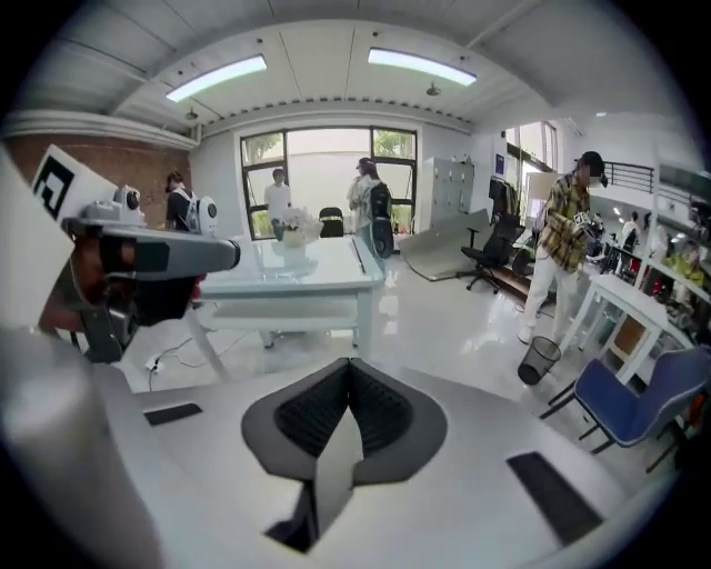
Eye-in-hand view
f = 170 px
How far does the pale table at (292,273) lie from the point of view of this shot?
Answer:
The pale table at (292,273) sits about 0.49 m away.
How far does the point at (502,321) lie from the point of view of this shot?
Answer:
The point at (502,321) sits about 1.33 m away.
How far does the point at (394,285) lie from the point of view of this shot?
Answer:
The point at (394,285) sits about 2.15 m away.
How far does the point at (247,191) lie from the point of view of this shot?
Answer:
The point at (247,191) sits about 2.90 m away.
